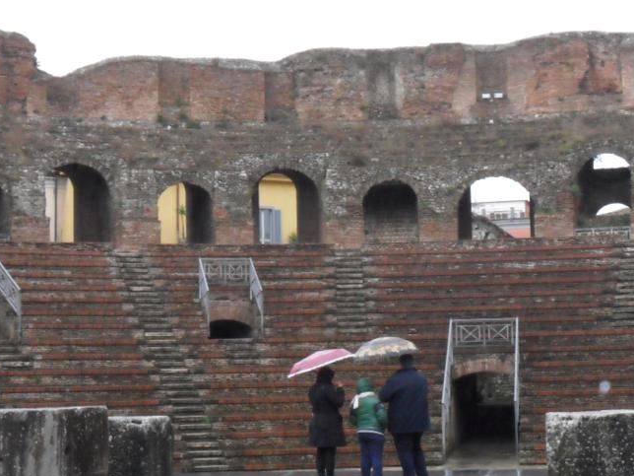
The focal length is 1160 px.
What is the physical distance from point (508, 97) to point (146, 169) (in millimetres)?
8310

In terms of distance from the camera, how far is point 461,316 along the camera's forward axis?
2041 cm

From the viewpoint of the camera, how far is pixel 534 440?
1668cm

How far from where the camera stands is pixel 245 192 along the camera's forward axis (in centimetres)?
2582

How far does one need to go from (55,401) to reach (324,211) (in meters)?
9.80

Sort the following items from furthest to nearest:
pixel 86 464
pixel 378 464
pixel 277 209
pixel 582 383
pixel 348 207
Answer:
pixel 277 209, pixel 348 207, pixel 582 383, pixel 378 464, pixel 86 464

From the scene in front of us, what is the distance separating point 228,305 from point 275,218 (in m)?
20.2

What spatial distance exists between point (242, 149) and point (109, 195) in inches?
123

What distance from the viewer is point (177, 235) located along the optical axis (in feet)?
126

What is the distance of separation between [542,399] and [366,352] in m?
4.98

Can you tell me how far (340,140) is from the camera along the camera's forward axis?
86.4ft

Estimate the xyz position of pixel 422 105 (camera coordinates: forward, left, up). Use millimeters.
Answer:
(26667, -2416, 3011)

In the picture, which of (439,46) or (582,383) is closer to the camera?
(582,383)

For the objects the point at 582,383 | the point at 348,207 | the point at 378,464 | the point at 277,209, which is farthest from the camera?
the point at 277,209

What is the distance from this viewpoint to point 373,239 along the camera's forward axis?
2680cm

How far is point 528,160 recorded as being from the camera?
25609 millimetres

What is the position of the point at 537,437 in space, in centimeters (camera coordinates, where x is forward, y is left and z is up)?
(1674, -317, -287)

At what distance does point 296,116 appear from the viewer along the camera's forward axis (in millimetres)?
26737

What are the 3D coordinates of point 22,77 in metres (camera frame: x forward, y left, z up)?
(25.59, 6.46, 3.51)

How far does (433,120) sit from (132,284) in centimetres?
842

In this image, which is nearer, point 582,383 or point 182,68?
point 582,383

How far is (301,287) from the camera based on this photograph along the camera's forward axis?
865 inches

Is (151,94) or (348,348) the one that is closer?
(348,348)
